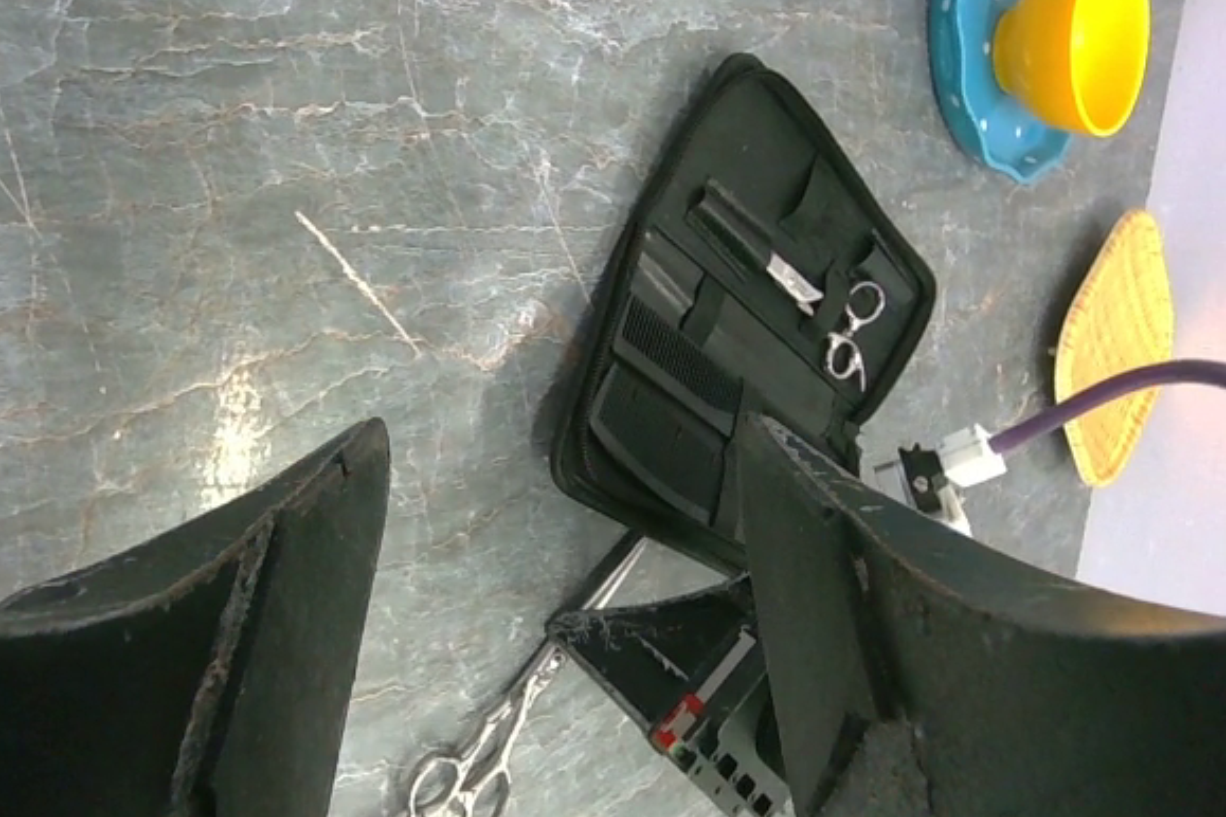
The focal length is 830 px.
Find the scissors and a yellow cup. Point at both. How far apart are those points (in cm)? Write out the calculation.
Scissors: at (843, 358), depth ≈ 45.5 cm
Yellow cup: at (1070, 47), depth ≈ 45.3 cm
Gap across the image ≈ 21.3 cm
Depth gap = 45.5 − 45.3 = 0.2 cm
Distance = √(gap across the image² + depth gap²) = √(21.3² + 0.2²) = 21.3 cm
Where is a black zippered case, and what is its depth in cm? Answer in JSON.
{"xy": [697, 341], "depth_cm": 38.3}
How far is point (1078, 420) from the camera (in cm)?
65.5
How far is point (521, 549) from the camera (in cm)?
34.8
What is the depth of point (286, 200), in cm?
26.8
